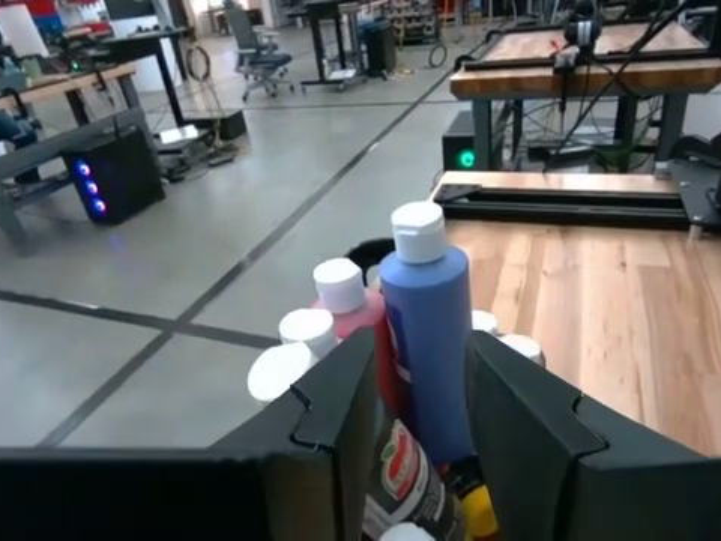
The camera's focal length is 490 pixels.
camera distance the spot at 343,120 minus the spot at 59,224 ... 1.30 m
depth of the spot at 543,281 ... 0.53 m
closer one (the spot at 229,221, the spot at 305,299) ... The spot at 305,299
depth to the spot at 570,307 ... 0.49 m
line length the spot at 229,221 to the spot at 409,236 ... 2.84 m
the spot at 305,299 to the spot at 343,120 dist ... 2.85 m
dist the spot at 543,281 to the spot at 570,307 ... 0.05 m
the spot at 409,236 distance from viewpoint ... 0.25 m
